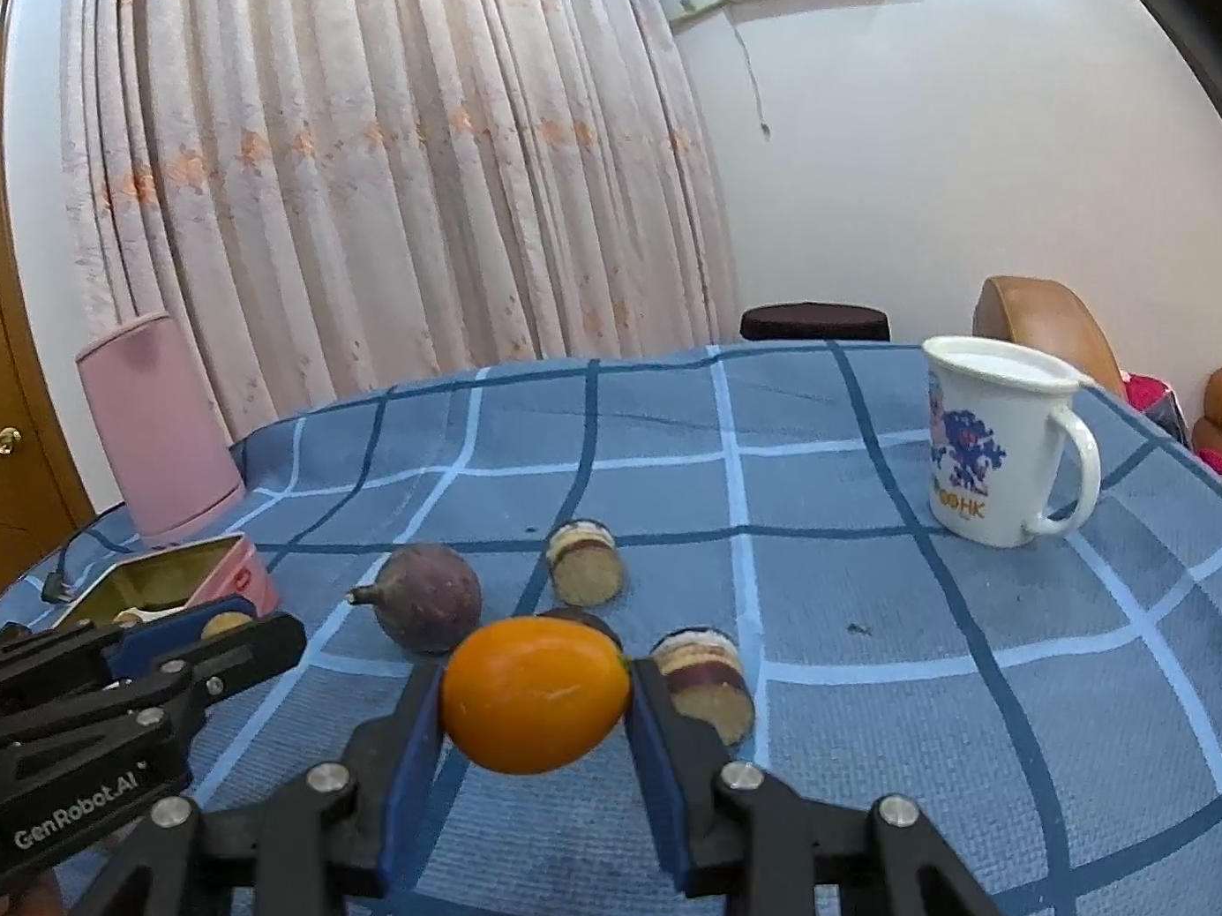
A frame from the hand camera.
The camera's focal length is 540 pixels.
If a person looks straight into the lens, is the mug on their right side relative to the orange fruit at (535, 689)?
no
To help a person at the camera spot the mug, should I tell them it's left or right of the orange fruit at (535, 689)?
right
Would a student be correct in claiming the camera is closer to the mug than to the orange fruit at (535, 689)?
no
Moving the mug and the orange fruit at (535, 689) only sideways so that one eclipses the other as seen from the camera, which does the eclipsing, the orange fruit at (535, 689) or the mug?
the orange fruit
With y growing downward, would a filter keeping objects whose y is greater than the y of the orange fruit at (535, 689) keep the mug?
no
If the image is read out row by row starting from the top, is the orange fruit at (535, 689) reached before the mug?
no
